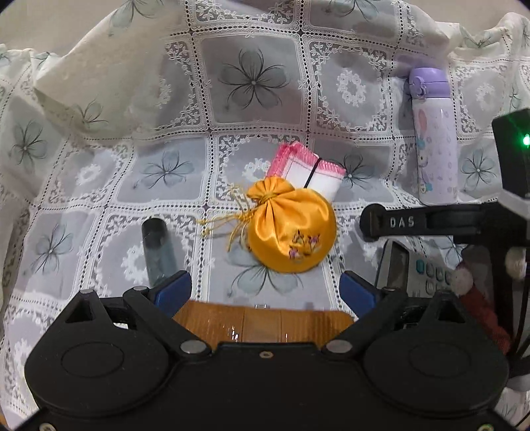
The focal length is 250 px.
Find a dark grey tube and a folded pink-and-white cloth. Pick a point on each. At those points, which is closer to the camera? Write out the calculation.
Dark grey tube: pixel (157, 249), depth ≈ 20.3 cm
Folded pink-and-white cloth: pixel (308, 172), depth ≈ 25.1 cm
Depths: 20.3 < 25.1
Answer: dark grey tube
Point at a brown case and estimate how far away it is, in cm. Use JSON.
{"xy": [262, 323], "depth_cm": 17.2}
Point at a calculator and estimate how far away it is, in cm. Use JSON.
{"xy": [417, 269], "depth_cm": 21.6}
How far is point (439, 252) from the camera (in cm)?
24.7
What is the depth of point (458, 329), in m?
0.05
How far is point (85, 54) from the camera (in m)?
0.17
